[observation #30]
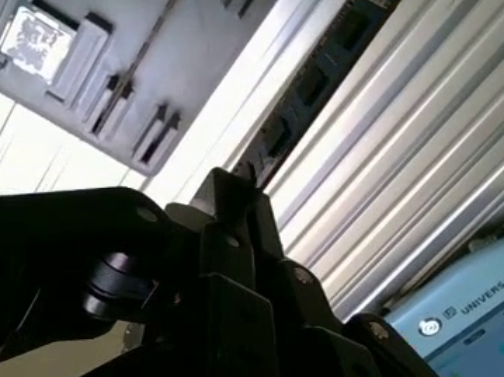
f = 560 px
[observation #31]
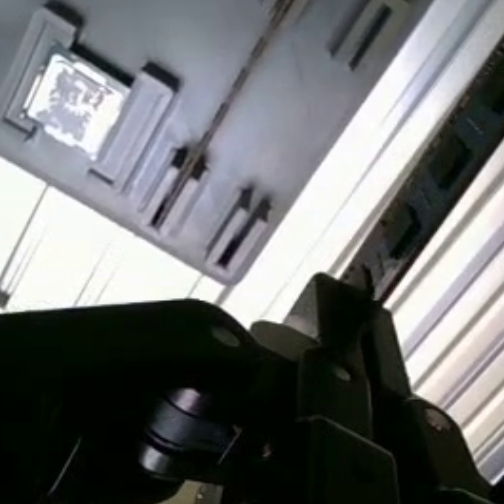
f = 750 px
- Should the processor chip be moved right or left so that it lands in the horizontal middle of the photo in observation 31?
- right
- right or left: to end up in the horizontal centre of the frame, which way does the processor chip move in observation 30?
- right
